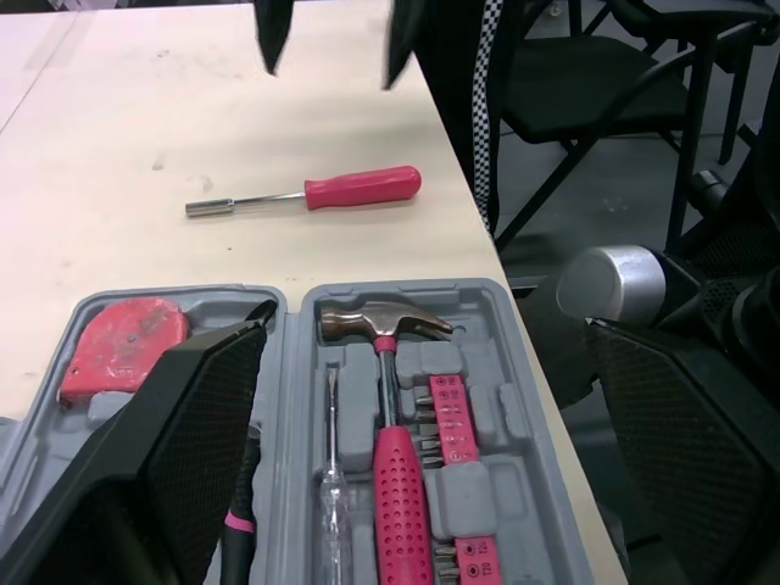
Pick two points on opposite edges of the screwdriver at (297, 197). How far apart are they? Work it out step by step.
Real span ≈ 16.9 cm
Edge pixels: (187, 213), (421, 180)
Span in the image = √((421 - 187)² + (213 - 180)²) = 236 px
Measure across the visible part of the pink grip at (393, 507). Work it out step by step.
Real span ≈ 2.1 cm
Edge pixels: (375, 509), (424, 504)
Span in the image = √((424 - 375)² + (509 - 504)²) = 49 px
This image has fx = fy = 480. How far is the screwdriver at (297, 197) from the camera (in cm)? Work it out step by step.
Distance = focal length × real span / span in the image = 480 × 16.9 / 236 = 34.4 cm
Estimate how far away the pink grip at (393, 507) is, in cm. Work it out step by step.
Distance = focal length × real span / span in the image = 480 × 2.1 / 49 = 20.6 cm
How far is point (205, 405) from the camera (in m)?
0.07
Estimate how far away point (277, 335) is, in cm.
25.9
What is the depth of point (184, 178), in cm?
37.2
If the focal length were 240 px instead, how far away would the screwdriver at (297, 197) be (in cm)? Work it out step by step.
Distance = focal length × real span / span in the image = 240 × 16.9 / 236 = 17.2 cm
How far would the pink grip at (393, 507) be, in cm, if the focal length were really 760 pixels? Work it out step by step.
Distance = focal length × real span / span in the image = 760 × 2.1 / 49 = 32.6 cm
